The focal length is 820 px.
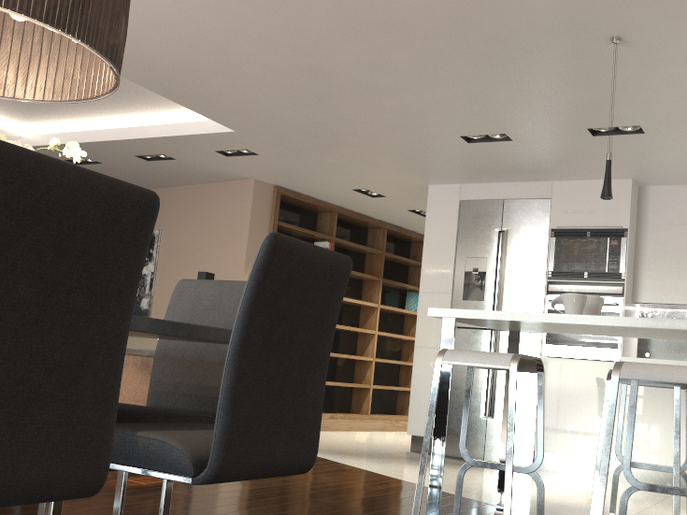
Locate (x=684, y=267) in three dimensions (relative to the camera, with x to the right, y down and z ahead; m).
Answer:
(2.85, 0.08, 6.70)

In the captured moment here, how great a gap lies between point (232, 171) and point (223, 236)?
0.74 meters

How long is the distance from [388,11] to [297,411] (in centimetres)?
276

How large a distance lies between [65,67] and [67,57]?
0.09 meters

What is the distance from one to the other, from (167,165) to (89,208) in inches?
274

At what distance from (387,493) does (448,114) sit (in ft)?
8.53

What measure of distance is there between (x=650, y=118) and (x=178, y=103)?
3321 millimetres

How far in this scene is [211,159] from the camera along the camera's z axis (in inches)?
304

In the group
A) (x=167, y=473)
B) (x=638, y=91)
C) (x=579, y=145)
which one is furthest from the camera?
(x=579, y=145)

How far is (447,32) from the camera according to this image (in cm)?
437

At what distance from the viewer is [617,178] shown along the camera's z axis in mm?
6863

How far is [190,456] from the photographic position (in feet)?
5.96

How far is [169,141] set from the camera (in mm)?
7258

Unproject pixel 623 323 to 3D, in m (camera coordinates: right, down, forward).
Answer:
(1.16, 0.27, 3.33)

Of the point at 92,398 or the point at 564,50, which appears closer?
the point at 92,398

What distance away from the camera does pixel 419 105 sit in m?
5.57

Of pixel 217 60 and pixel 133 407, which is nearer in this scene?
pixel 133 407

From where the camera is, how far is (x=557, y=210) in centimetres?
709

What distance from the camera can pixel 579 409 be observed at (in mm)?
6697

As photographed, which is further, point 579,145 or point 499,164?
point 499,164

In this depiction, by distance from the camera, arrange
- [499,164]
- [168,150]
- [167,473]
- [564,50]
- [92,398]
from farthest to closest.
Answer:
[168,150] → [499,164] → [564,50] → [167,473] → [92,398]

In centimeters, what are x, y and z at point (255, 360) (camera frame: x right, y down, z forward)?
(-20, 23, 186)

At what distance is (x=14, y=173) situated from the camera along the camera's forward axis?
128 centimetres
